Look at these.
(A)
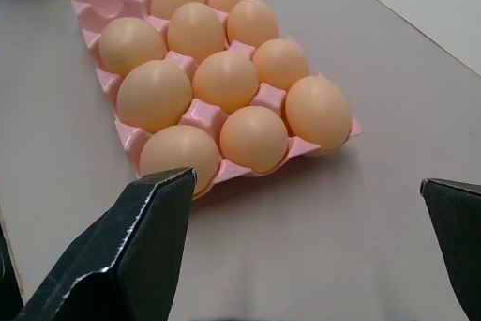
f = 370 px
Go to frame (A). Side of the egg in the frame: right.
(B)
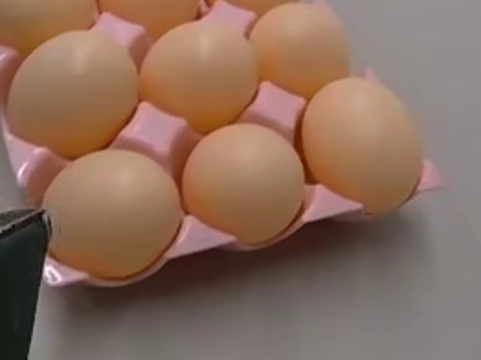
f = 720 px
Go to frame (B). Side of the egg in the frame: left.
